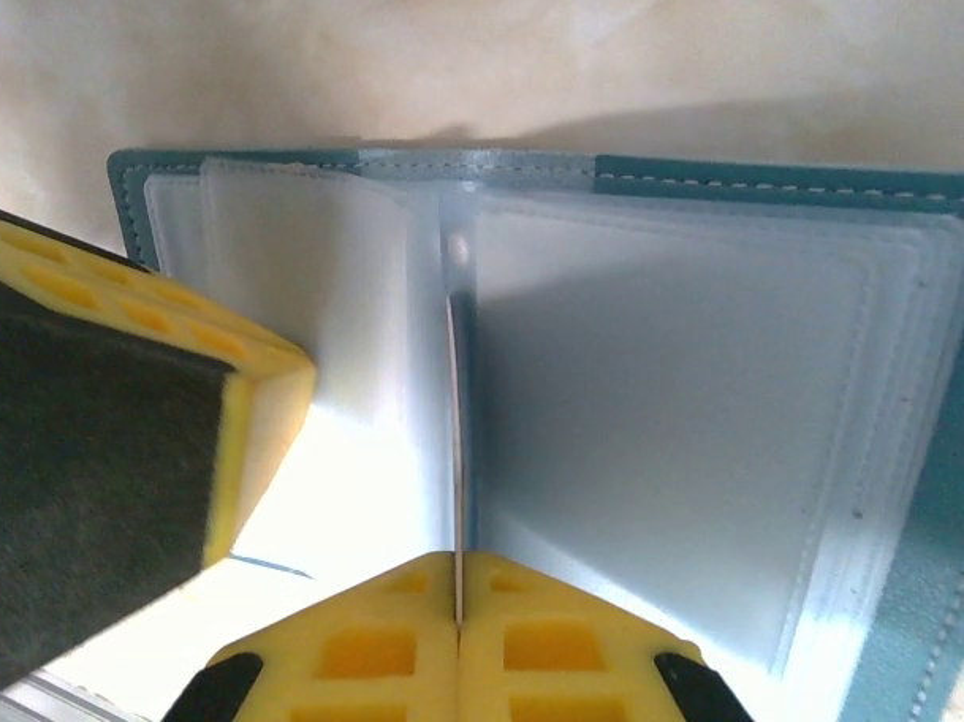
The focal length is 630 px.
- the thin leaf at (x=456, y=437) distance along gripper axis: 0.031 meters
